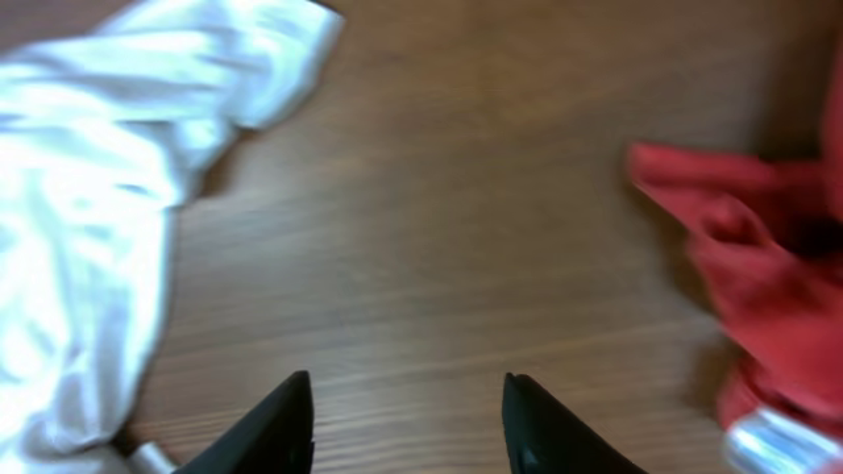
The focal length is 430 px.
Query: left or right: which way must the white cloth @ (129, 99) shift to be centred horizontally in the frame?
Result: Right
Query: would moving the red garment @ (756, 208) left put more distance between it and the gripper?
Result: No
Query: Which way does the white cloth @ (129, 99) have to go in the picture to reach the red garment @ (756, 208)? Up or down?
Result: Down
